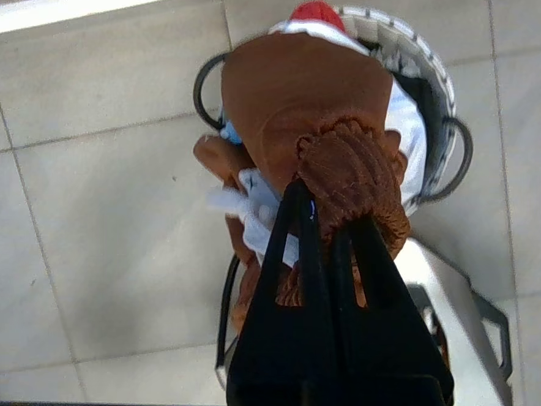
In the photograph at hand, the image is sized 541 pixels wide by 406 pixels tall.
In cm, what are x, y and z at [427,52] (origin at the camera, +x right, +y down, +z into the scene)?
(23.8, -23.0, 59.7)

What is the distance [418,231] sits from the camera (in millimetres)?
1019

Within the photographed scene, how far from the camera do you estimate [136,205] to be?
1.074 m

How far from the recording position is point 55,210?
3.591ft

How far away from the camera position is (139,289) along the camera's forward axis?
1.118 m

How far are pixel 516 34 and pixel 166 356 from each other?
1.230 m

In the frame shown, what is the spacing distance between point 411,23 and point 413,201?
516 mm

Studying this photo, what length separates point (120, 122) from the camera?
1034mm

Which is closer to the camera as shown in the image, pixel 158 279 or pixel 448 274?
pixel 448 274

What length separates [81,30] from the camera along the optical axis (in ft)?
3.255

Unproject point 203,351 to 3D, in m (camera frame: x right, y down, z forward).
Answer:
(-0.193, 0.423, 1.137)

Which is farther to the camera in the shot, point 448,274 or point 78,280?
point 78,280

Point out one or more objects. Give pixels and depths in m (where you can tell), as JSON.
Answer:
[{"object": "garment", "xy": [308, 108]}, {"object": "laundry basket", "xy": [436, 89], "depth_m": 0.634}, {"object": "white drawstring", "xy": [252, 204]}]

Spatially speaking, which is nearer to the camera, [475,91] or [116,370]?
[475,91]

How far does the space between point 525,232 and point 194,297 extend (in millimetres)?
892

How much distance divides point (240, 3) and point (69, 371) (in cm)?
113.1

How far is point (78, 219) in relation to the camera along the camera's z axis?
1.095 m

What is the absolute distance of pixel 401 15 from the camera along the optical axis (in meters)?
0.912
